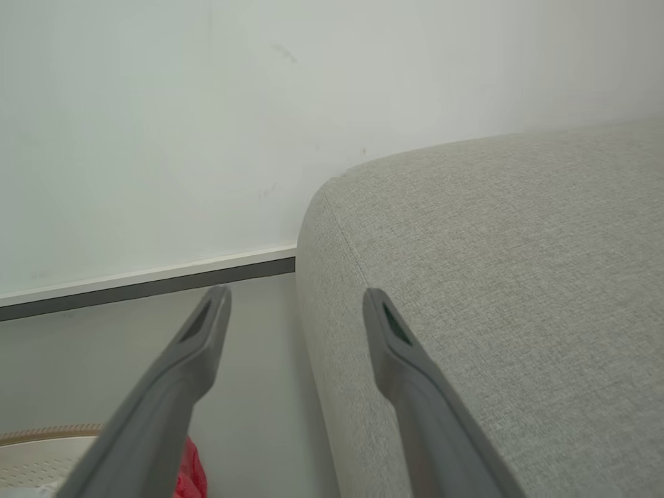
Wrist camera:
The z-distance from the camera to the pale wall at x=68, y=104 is 0.485 m.
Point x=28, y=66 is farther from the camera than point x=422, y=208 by 0.159 m.
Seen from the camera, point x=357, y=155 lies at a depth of 0.641 m.
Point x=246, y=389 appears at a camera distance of 0.527 m.
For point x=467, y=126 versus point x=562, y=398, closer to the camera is point x=562, y=398.
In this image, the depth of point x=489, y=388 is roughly 0.167 m.
